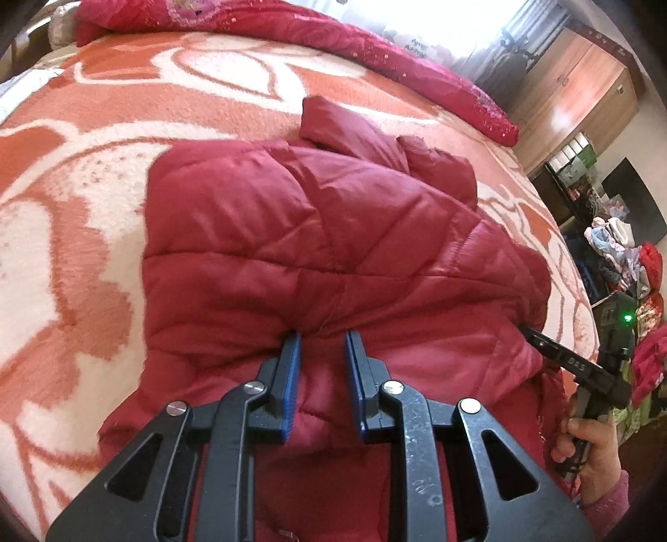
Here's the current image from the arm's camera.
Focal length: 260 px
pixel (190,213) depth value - 10 cm.
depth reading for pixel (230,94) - 28 cm.
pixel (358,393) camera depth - 8 cm.
